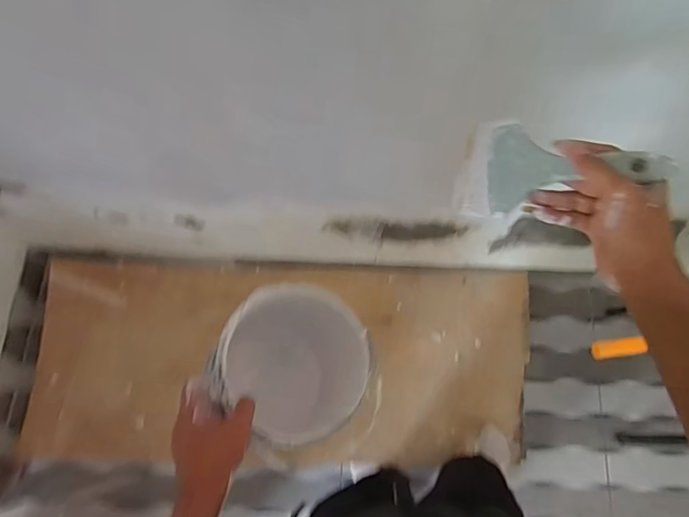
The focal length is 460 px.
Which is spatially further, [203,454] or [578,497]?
[578,497]

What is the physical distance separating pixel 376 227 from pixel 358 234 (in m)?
0.073

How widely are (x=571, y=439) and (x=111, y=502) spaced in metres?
1.558

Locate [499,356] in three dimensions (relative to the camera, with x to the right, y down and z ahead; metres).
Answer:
(0.529, 0.331, 1.519)

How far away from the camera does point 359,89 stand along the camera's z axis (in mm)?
931

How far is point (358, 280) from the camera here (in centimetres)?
162.9

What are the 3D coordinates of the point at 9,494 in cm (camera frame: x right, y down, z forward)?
(-103.2, 73.0, 150.5)

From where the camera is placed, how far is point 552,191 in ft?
1.380

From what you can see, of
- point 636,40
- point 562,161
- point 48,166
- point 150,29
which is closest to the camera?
point 562,161

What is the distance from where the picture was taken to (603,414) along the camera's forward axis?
1.472 metres

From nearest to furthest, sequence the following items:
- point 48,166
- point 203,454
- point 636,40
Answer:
point 203,454 → point 636,40 → point 48,166

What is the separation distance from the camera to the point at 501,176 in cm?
43.0

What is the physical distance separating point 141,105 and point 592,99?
1025mm

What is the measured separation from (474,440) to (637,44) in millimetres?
1206

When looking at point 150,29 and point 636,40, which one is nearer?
point 636,40

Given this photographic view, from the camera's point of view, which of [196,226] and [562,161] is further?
[196,226]

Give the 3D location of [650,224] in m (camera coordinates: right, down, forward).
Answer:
(0.242, -0.026, 0.344)

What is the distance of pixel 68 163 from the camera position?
1.220 metres

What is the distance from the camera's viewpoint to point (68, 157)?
121.3 centimetres

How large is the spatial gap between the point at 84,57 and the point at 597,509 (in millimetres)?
1905

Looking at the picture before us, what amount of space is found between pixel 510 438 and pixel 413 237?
0.746 m

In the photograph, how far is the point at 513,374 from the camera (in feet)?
4.927

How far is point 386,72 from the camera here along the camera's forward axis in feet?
2.923
